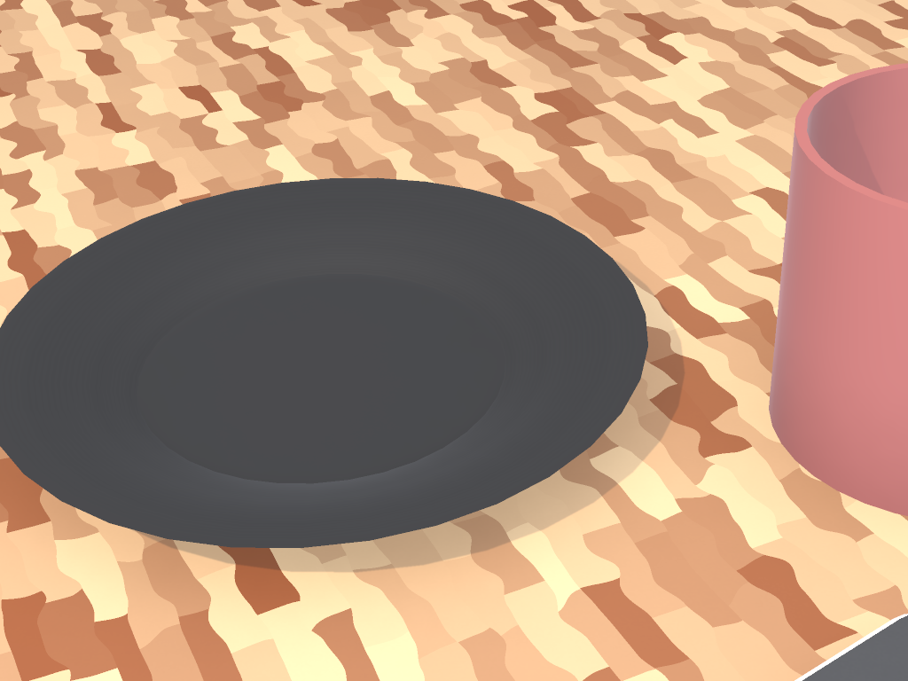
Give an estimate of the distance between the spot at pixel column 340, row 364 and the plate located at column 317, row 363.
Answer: 0.3 in
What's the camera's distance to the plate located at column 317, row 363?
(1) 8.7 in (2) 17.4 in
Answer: (2) 17.4 in
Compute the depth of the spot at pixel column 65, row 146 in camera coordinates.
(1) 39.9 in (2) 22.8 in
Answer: (2) 22.8 in
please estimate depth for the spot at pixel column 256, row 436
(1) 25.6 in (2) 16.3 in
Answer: (2) 16.3 in
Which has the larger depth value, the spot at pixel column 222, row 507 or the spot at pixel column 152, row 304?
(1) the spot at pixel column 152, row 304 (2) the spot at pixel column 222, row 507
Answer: (1) the spot at pixel column 152, row 304
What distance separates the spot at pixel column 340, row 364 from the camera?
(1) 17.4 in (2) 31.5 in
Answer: (1) 17.4 in
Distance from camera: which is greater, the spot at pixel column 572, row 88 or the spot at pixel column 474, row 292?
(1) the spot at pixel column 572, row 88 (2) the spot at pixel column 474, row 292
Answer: (1) the spot at pixel column 572, row 88
